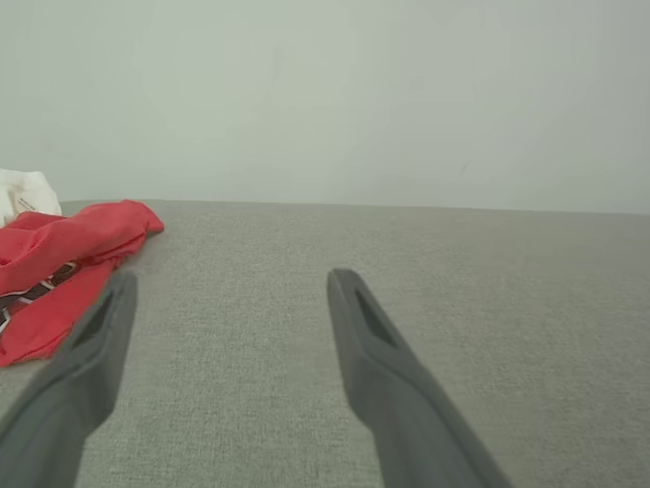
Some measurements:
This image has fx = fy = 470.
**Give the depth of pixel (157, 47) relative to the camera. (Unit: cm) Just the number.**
58.3

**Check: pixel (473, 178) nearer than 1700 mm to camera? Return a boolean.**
true

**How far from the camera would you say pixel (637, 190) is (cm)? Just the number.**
75.3

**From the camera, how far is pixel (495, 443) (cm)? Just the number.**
25.1

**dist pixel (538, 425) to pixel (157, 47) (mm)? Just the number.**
574

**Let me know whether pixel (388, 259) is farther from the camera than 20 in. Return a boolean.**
false

